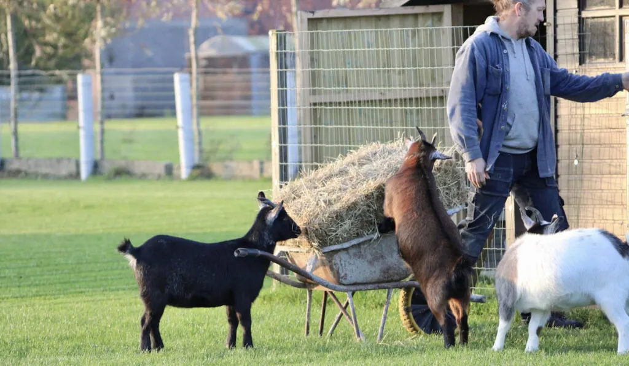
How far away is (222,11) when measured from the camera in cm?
4437

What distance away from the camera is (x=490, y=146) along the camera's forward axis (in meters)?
11.5

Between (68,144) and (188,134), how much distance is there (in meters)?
21.1

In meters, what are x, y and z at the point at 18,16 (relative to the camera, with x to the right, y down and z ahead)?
(-8.90, -5.00, 54.66)

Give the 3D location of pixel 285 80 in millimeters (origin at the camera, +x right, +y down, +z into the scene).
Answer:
(-266, -942, 16609)

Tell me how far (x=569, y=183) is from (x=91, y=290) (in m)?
5.40

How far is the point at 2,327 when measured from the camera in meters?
14.0

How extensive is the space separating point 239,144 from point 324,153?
38.4 metres

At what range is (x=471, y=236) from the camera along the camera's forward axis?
11922 mm

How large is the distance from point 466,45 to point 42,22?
4042 centimetres

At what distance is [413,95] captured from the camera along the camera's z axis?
53.9 feet

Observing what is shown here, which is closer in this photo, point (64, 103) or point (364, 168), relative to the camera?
point (364, 168)

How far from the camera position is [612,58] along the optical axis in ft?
48.1

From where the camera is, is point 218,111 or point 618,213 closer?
point 618,213

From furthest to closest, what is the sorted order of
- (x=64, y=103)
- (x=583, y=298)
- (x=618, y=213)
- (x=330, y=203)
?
(x=64, y=103), (x=618, y=213), (x=330, y=203), (x=583, y=298)

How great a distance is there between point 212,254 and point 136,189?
25.2m

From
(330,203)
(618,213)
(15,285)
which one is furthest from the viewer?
(15,285)

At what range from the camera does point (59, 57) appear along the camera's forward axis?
6087cm

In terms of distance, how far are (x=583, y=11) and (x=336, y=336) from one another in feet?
11.7

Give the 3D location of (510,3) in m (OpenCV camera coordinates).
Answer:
(1.23, -1.13, 11.45)

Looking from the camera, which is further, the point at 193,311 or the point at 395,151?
the point at 193,311

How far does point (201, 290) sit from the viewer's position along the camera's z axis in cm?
1156

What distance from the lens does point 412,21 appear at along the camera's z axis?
16.9m
